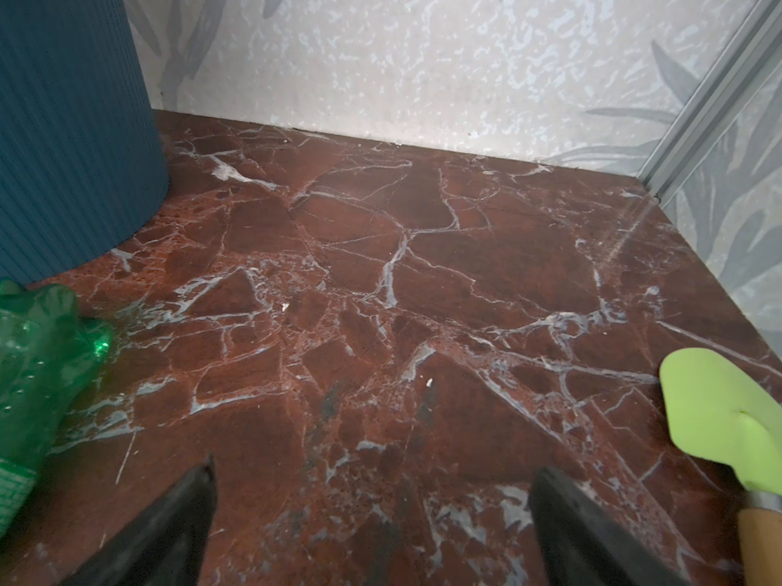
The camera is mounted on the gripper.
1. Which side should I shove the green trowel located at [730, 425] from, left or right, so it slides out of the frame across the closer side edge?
left
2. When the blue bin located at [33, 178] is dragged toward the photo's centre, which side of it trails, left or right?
left
